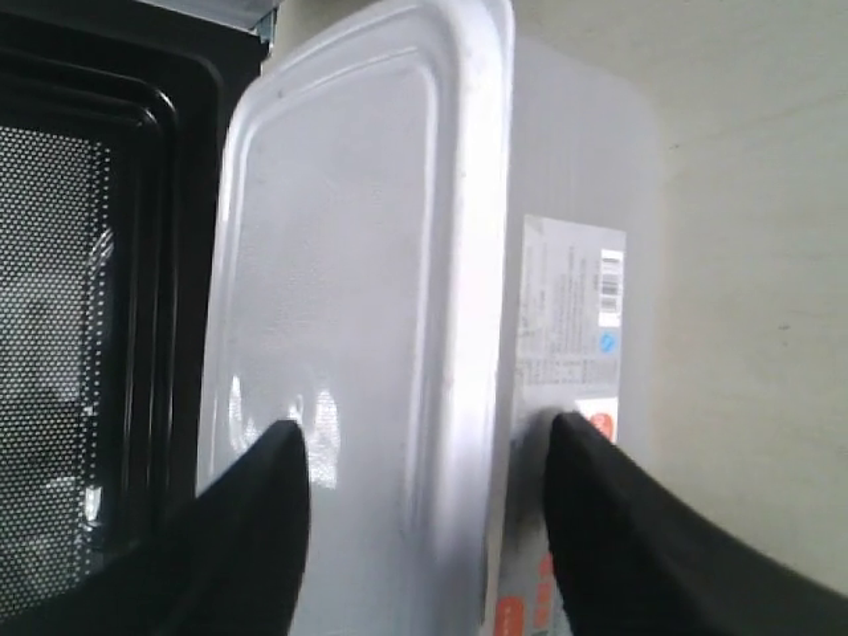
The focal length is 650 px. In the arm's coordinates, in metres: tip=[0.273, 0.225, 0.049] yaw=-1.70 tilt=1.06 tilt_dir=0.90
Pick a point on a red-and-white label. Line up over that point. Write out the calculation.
Red-and-white label: at (571, 331)
Spot straight below the gripper: (430, 475)
Offset right in the image ≈ 0.008 m
Offset up in the image ≈ 0.027 m
Image right, in the arm's axes = (cos(yaw), sin(yaw)) = (cos(-1.70), sin(-1.70)) = (-0.129, -0.992)
Image up, in the arm's axes = (-sin(yaw), cos(yaw)) = (0.992, -0.129)
Move = offset right * image right + offset up * image up = 0.008 * (-0.129, -0.992) + 0.027 * (0.992, -0.129) = (0.026, -0.011) m
Target = tip + move = (0.273, 0.225) + (0.026, -0.011) = (0.299, 0.214) m
Distance to move = sqrt(0.026^2 + (-0.011)^2) = 0.028 m
Lined up to begin with (within 0.02 m)? 0.028 >= 0.02, so no
